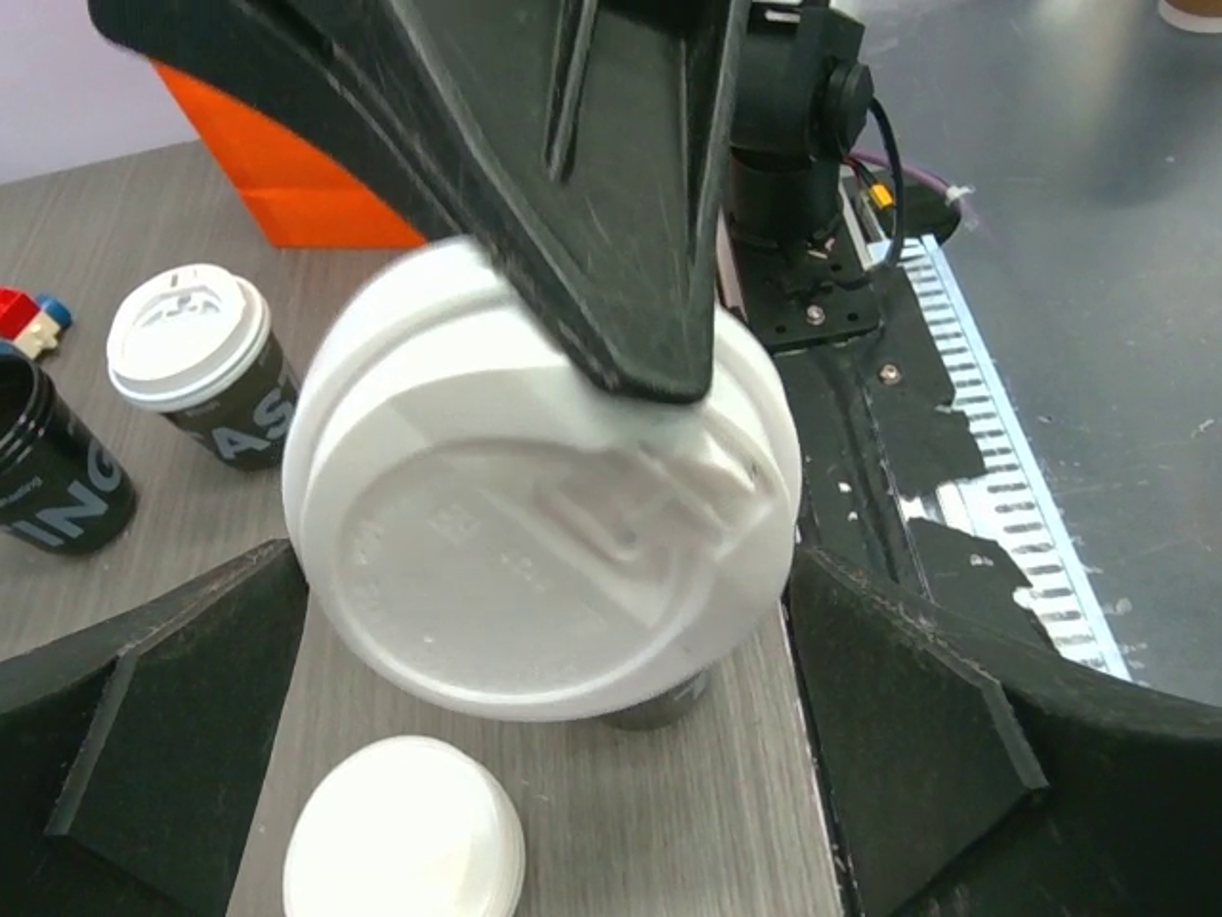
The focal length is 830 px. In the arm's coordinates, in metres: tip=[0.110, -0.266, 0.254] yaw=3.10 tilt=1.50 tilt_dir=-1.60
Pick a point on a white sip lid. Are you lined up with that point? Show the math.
White sip lid: at (541, 524)
Going straight down, the gripper lands at: (547, 562)
Gap right in the picture ~ 0.006 m
Gap up in the picture ~ -0.011 m (as if seen from straight overhead; perspective puts the point's pixel above the landing spot)
Picture right, in the arm's axes = (cos(yaw), sin(yaw)) = (cos(3.10), sin(3.10)) = (-0.999, 0.042)
Picture up, in the arm's axes = (-sin(yaw), cos(yaw)) = (-0.042, -0.999)
Move = gap right * picture right + gap up * picture up = 0.006 * (-0.999, 0.042) + (-0.011) * (-0.042, -0.999) = (-0.006, 0.011) m
Goal = tip + move = (0.110, -0.266) + (-0.006, 0.011) = (0.104, -0.255) m
Distance to move = sqrt((-0.006)**2 + 0.011**2) = 0.013 m
Lined up (within 0.02 m)? 0.013 < 0.02, so yes
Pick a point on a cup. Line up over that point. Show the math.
Cup: at (52, 501)
Going straight down, the gripper lands at: (547, 562)
Gap right in the picture ~ -0.322 m
Gap up in the picture ~ 0.172 m
Picture right, in the arm's axes = (cos(yaw), sin(yaw)) = (cos(3.10), sin(3.10)) = (-0.999, 0.042)
Picture up, in the arm's axes = (-sin(yaw), cos(yaw)) = (-0.042, -0.999)
Move = gap right * picture right + gap up * picture up = -0.322 * (-0.999, 0.042) + 0.172 * (-0.042, -0.999) = (0.314, -0.185) m
Goal = tip + move = (0.110, -0.266) + (0.314, -0.185) = (0.424, -0.451) m
Distance to move = sqrt(0.314**2 + (-0.185)**2) = 0.364 m
Already lined up (within 0.02 m)? 0.364 >= 0.02, so no
